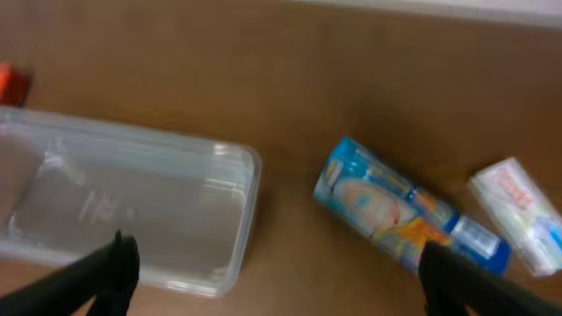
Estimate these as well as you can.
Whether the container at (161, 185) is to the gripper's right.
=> no
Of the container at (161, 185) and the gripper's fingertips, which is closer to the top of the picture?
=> The container at (161, 185) is nearer the top of the picture than the gripper's fingertips.
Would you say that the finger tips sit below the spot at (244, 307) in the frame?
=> No.
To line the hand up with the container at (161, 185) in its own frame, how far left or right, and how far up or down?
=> In the tool frame, pointing the fingers straight at the container at (161, 185) calls for a shift of 15.0 centimetres to the left and 11.1 centimetres down.
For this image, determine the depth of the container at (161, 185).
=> The container at (161, 185) lies at roughly 36.0 centimetres from the camera.
